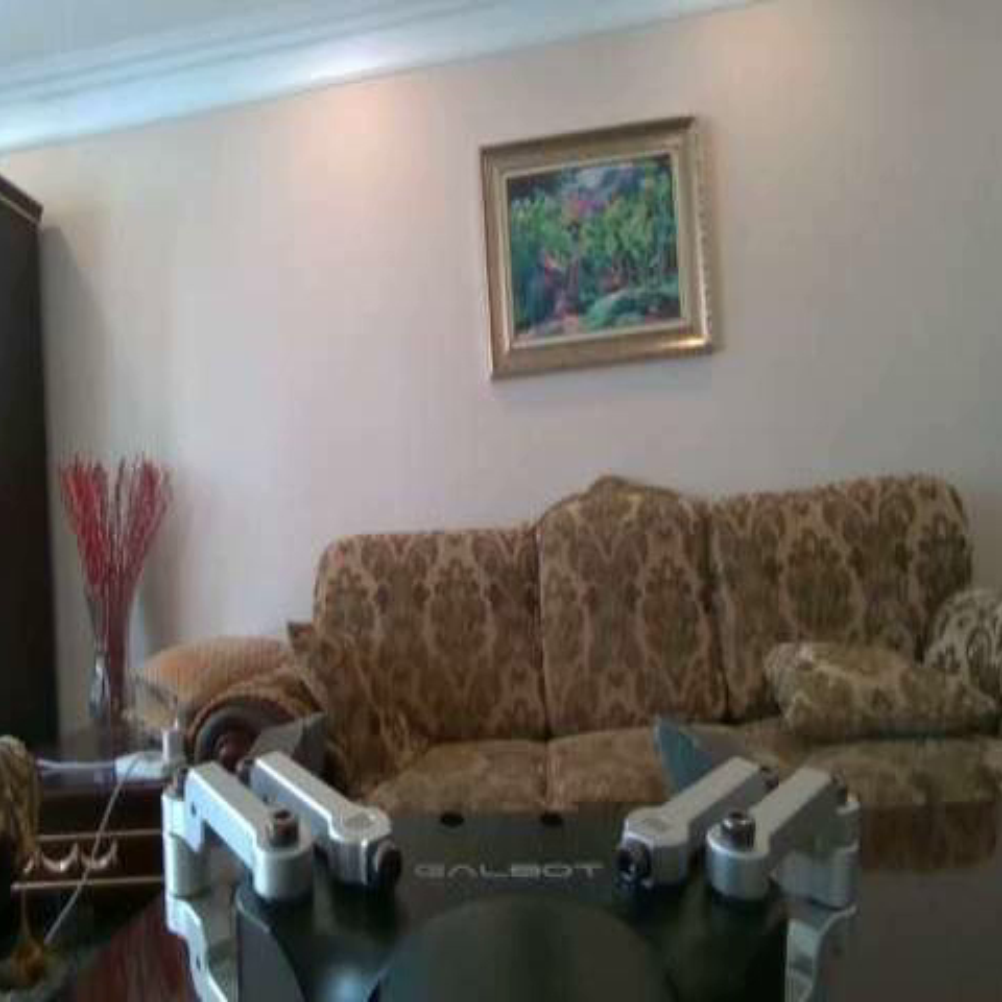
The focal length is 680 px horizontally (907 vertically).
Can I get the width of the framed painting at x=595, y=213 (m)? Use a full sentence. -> The framed painting at x=595, y=213 measures 0.79m across.
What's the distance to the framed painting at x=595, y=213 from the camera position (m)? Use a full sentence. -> Measured from the camera, the framed painting at x=595, y=213 is 2.46m away.
